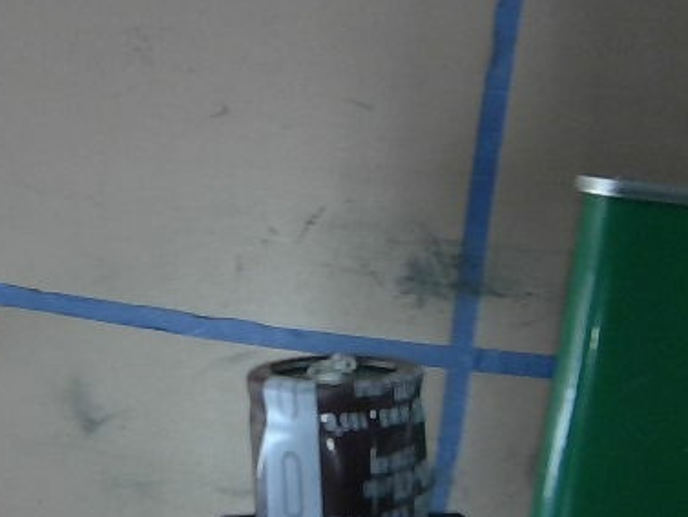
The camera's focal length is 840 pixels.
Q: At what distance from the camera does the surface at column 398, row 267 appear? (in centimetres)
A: 36.5
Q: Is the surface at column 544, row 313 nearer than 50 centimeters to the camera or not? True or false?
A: True
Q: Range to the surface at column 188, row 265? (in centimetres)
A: 37.2
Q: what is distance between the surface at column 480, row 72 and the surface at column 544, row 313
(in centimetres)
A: 10.4
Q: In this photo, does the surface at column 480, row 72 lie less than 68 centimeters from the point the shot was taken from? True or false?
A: True
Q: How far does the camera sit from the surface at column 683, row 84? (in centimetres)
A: 34.5
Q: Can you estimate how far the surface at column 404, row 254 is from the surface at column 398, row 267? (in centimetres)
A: 0.6
